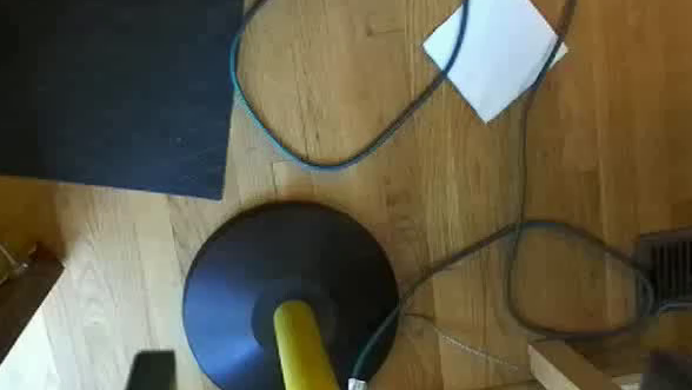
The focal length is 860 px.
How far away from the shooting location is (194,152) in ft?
3.96

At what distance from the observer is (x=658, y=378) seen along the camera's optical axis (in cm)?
15.8

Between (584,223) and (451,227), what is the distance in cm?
19.4

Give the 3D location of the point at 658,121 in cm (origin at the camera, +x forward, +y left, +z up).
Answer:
(128.9, -43.5, 9.9)

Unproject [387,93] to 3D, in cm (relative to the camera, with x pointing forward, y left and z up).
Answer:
(122.7, -5.5, 13.8)

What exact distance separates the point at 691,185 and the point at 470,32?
15.69 inches

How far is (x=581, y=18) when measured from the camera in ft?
4.08

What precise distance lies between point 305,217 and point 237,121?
6.45 inches

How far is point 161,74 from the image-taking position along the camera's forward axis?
46.39 inches

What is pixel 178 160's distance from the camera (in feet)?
3.95

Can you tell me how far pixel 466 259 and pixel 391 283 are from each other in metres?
0.12

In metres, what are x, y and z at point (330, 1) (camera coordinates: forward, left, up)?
(1.192, 0.025, 0.257)

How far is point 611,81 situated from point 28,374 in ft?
3.09

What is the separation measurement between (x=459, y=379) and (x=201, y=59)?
0.61m

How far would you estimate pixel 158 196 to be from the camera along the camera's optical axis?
1.21 m

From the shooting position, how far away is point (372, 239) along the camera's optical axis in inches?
49.22

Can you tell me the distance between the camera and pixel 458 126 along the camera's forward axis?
1.25 meters

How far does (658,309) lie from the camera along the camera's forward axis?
1338 mm
